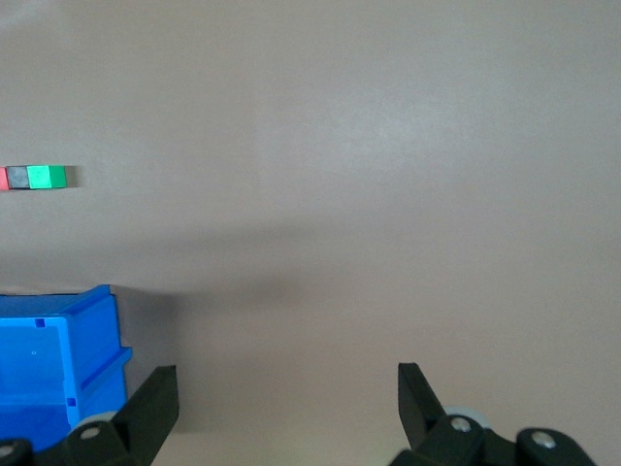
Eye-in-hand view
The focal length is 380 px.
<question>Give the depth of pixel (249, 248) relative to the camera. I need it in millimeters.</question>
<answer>Around 621mm.</answer>
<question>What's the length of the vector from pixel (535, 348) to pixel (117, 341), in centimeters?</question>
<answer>About 71.2cm, straight-line.</answer>
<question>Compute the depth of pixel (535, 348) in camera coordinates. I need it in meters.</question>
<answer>I'd estimate 0.627m.</answer>
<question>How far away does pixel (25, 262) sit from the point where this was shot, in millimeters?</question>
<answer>About 642mm.</answer>
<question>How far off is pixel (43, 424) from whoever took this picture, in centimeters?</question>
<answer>64.0cm from the camera.</answer>
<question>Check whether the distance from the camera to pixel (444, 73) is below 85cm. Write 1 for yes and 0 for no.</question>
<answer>1</answer>
